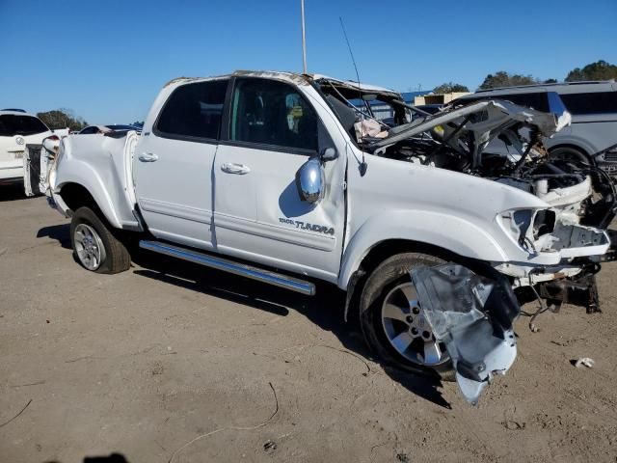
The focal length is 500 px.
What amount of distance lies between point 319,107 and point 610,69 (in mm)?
39877

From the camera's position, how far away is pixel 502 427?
9.26 feet

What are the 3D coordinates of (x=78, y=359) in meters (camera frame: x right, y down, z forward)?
(-1.66, 0.92, 3.64)

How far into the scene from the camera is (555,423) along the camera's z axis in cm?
284

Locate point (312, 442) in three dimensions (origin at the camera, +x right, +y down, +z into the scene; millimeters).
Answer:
(23, 1140, 2725)

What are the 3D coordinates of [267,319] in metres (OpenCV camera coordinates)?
(-0.35, 0.75, 4.28)

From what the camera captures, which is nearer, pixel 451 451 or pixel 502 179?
pixel 451 451

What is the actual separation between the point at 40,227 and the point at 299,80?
6.23 m

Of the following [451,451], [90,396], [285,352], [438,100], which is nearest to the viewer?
[451,451]

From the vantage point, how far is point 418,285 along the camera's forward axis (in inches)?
119

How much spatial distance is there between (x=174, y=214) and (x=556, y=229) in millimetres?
3008

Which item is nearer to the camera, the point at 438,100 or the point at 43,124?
the point at 43,124

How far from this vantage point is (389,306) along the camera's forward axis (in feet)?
11.0

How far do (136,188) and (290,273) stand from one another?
169 centimetres

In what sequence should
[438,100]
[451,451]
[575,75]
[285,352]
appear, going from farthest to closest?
[575,75] → [438,100] → [285,352] → [451,451]

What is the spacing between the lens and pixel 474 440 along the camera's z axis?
8.94 feet

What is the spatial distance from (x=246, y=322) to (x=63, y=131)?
11.4 m

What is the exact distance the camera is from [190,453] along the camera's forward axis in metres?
2.64

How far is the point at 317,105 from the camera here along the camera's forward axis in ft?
11.7

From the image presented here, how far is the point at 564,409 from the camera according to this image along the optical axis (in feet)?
9.74

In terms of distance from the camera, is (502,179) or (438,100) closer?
(502,179)

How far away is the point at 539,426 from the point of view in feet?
9.26

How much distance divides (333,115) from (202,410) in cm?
211
